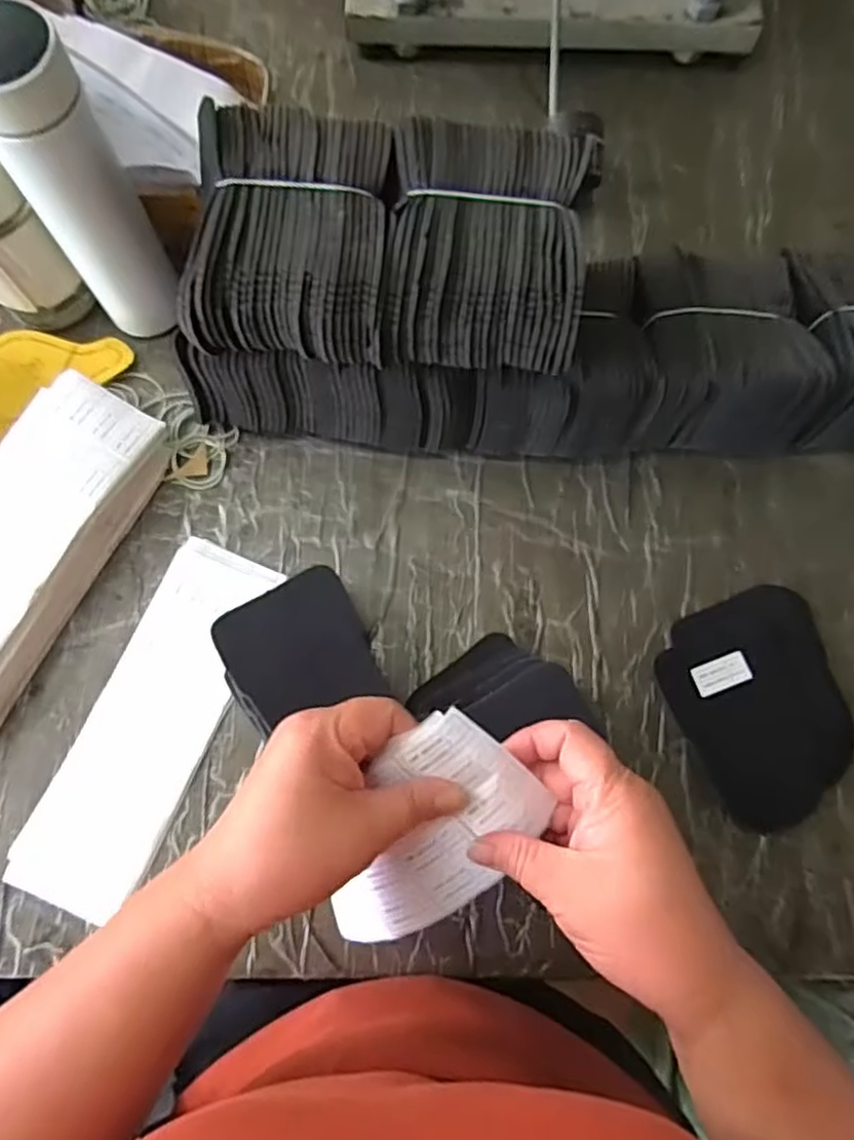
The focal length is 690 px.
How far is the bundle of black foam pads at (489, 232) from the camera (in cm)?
42.9
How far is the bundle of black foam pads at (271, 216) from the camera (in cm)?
42.8
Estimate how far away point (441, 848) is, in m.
0.330
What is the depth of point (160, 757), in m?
0.495
